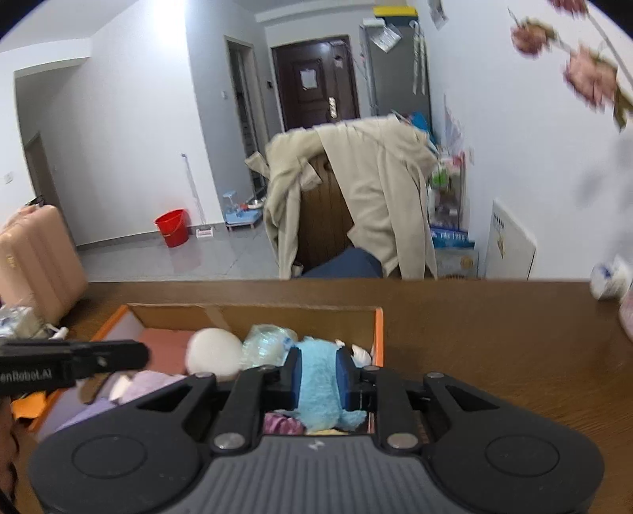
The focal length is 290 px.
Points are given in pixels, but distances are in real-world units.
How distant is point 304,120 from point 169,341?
14.750ft

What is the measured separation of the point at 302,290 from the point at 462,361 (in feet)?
0.815

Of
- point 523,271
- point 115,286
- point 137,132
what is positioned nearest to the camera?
point 115,286

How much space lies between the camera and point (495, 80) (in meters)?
0.804

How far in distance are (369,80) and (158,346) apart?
275.1cm

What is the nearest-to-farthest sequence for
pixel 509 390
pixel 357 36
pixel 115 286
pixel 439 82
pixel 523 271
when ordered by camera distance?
pixel 509 390 → pixel 115 286 → pixel 523 271 → pixel 439 82 → pixel 357 36

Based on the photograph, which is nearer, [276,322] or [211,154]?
[276,322]

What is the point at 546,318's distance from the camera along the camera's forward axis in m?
0.307

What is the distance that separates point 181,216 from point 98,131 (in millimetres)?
1574

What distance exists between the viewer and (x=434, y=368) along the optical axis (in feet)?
0.942

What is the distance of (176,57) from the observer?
1.790 meters

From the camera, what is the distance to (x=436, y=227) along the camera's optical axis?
1.656 meters

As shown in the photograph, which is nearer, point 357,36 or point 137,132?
point 137,132

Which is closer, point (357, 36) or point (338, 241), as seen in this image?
point (338, 241)

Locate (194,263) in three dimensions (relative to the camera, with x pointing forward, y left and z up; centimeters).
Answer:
(230.2, 103.7, 18.3)

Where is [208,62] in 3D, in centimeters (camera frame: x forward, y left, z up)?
(210.7, 107.0, 217.6)

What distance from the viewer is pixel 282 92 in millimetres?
3765

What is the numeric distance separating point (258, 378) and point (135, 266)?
296.4 cm

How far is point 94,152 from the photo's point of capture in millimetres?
2419

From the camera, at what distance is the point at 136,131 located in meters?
2.251

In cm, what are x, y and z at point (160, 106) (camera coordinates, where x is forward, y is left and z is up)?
(209.1, 147.7, 167.7)

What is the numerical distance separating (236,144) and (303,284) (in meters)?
3.016

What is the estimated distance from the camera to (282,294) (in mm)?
436
